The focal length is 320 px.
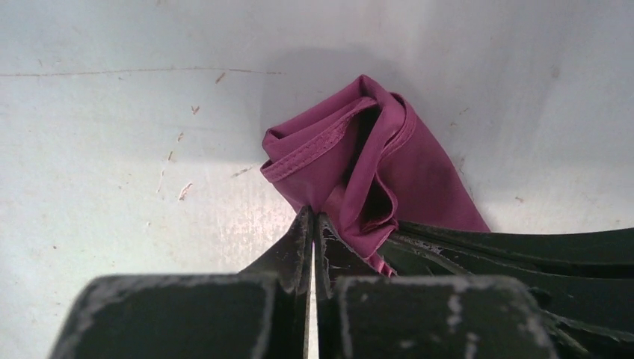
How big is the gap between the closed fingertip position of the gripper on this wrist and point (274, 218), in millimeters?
39

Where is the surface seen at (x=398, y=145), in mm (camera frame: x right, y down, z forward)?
(36, -16, 145)

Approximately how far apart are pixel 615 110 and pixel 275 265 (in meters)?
0.227

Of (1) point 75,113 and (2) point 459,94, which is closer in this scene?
(1) point 75,113

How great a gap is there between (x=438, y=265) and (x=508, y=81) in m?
0.112

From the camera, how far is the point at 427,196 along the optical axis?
170 mm

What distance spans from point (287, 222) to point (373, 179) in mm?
65

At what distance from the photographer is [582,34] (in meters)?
0.169

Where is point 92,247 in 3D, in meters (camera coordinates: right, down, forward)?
(-0.121, 0.035, 0.170)

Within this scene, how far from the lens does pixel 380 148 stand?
0.134 meters

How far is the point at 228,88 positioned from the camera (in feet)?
0.496

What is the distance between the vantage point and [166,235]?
174mm

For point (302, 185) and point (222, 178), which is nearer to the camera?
point (302, 185)

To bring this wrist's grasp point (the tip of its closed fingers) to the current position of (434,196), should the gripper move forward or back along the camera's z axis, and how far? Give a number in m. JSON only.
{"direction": "forward", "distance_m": 0.022}

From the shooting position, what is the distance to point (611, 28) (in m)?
0.171

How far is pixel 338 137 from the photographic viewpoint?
13.6 cm

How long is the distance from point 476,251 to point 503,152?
0.295ft

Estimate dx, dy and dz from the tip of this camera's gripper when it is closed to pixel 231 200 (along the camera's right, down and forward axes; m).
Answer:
(-0.045, -0.007, 0.023)

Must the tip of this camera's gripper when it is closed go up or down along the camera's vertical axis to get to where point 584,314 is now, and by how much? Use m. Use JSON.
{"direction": "down", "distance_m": 0.019}

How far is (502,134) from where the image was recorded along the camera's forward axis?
0.606 ft

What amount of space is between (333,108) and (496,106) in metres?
0.097

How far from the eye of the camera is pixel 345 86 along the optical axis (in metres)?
0.160

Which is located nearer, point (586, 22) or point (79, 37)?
point (79, 37)

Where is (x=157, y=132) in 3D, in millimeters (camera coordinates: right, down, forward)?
(-77, -23, 153)

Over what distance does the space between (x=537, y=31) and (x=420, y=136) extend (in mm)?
86
